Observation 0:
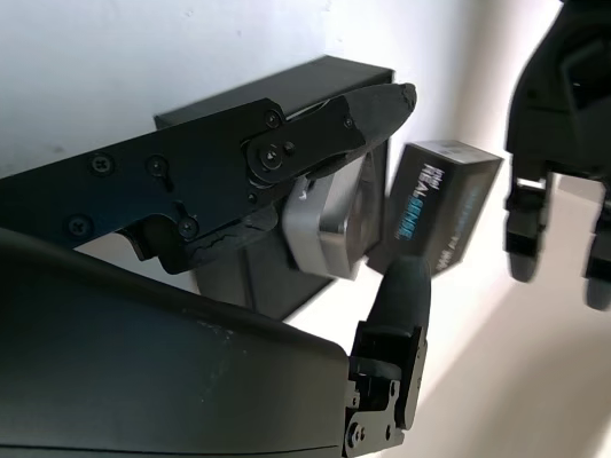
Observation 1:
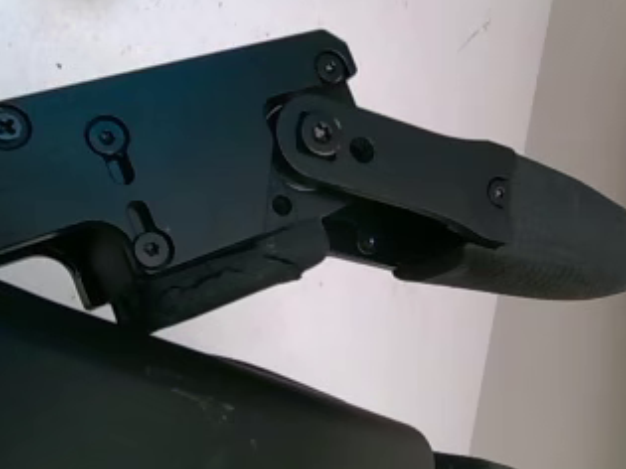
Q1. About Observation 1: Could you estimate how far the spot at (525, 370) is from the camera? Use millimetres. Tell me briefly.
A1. Estimated at 789 millimetres.

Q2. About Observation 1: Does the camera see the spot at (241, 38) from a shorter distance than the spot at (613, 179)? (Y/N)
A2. Y.

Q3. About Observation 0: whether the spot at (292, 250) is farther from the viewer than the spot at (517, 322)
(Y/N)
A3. N.

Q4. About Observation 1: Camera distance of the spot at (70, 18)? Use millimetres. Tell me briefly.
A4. About 249 millimetres from the camera.

